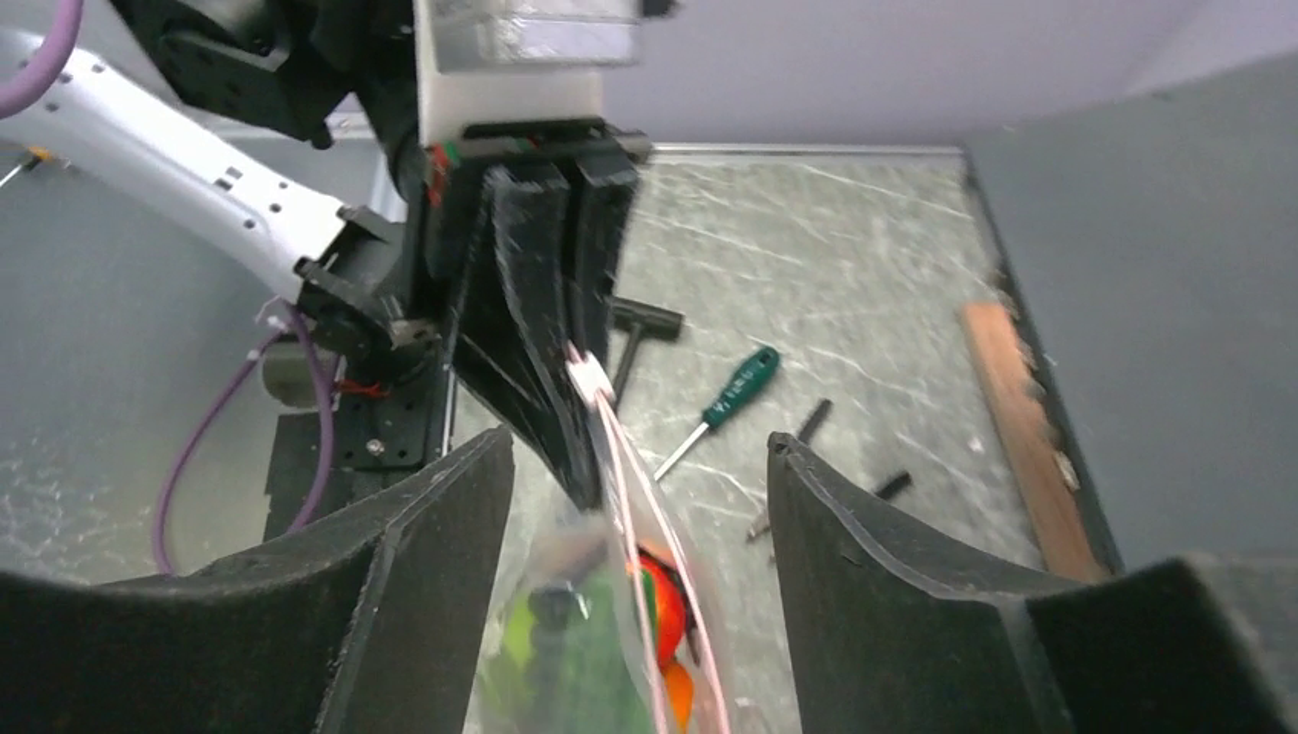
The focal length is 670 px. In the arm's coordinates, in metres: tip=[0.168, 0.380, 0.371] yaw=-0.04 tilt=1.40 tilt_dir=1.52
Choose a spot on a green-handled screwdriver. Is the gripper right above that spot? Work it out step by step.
Green-handled screwdriver: pixel (755, 373)
Spot straight below the gripper: (612, 653)
Error right in the image ≈ 0.109 m
Error up in the image ≈ 0.213 m
Image right, in the arm's axes = (cos(yaw), sin(yaw)) = (cos(-0.04), sin(-0.04)) = (0.999, -0.040)
Image up, in the arm's axes = (-sin(yaw), cos(yaw)) = (0.040, 0.999)
Move = error right × image right + error up × image up = 0.109 × (0.999, -0.040) + 0.213 × (0.040, 0.999) = (0.117, 0.208) m
Target = tip + move = (0.168, 0.380) + (0.117, 0.208) = (0.285, 0.588) m
Distance to move = √(0.117² + 0.208²) = 0.239 m
Lined up (within 0.02 m)? 0.239 ≥ 0.02, so no
